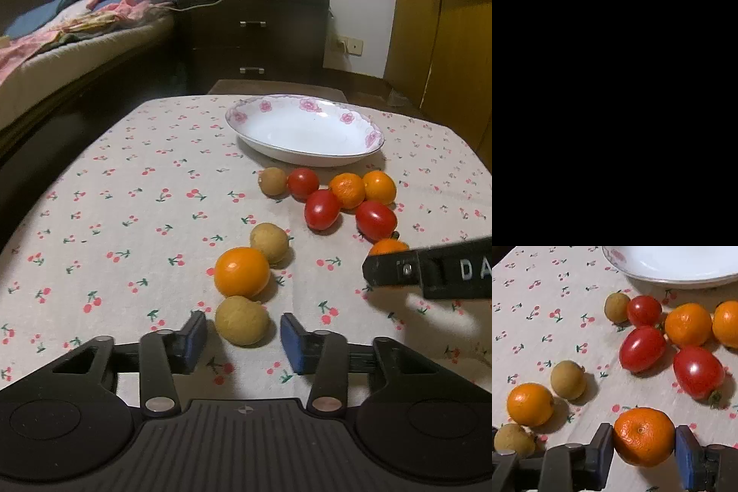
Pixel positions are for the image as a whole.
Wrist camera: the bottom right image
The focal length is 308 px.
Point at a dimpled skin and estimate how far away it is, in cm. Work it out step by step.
Location: (644, 437)
Opposite edges: (643, 467), (644, 407)
Size in pixels = √((644 − 643)² + (467 − 407)²) = 60 px
Physical size ≈ 2.8 cm
Depth = focal length × physical size / size in pixels = 308 × 2.8 / 60 = 14.4 cm
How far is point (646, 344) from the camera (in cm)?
21.9
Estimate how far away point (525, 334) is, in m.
0.290
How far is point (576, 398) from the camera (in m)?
0.227
